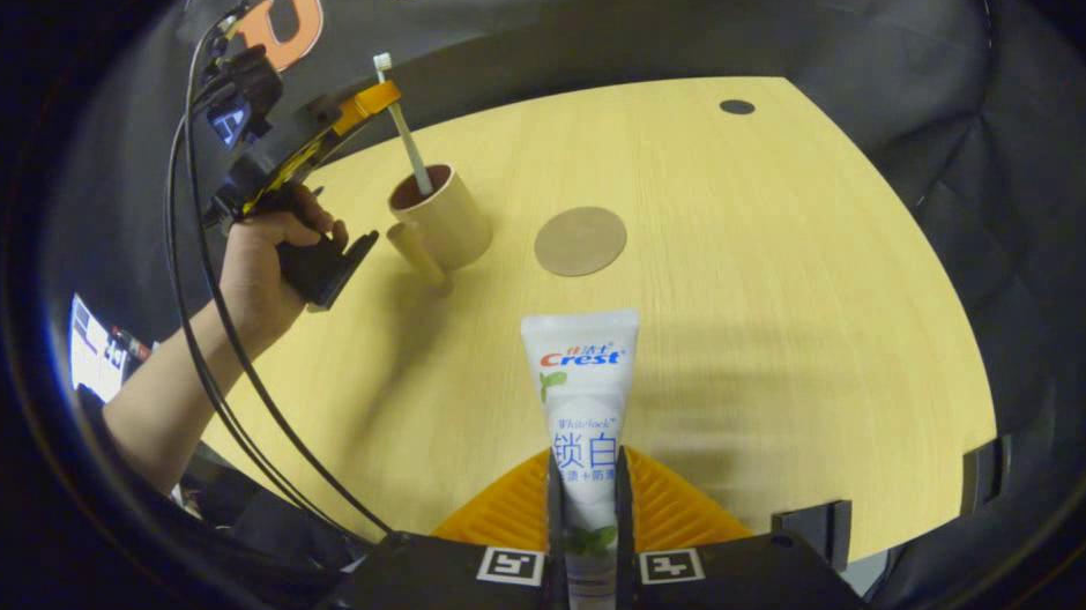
Would the robot find the coaster at pixel <581, 237> too wide for its fingers, which open to 2.4 inches?
(1) No
(2) Yes
2

In camera depth, does carrying the coaster at pixel <581, 237> to the white toothpaste tube take it farther from the lens or closer to the lens?
(1) closer
(2) farther
1

Taking the white toothpaste tube as the reference, is the cup closer or farther from the camera's point of view?
(1) closer
(2) farther
2

When the coaster at pixel <581, 237> is moved to the white toothpaste tube, is the motion up or down in the image?
(1) down
(2) up
1

To land on the cup, should the white toothpaste tube move up or down on screen?
(1) up
(2) down
1

